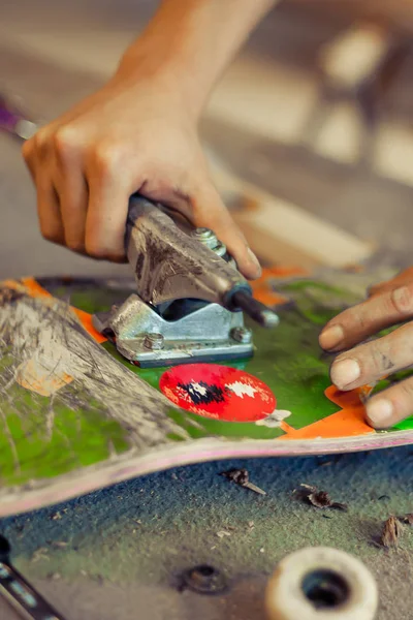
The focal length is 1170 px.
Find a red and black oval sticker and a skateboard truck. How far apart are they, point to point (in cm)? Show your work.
Red and black oval sticker: pixel (218, 392), depth ≈ 52.5 cm
Skateboard truck: pixel (180, 293), depth ≈ 52.1 cm
Offset in the image plane ≈ 4.7 cm
Depth offset = 52.5 - 52.1 = 0.4 cm
Straight-line distance = sqrt(offset in the image plane^2 + depth offset^2) = sqrt(4.7^2 + 0.4^2) = 4.7 cm
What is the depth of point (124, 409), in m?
0.499
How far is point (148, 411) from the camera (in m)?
0.500
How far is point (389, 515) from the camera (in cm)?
50.8
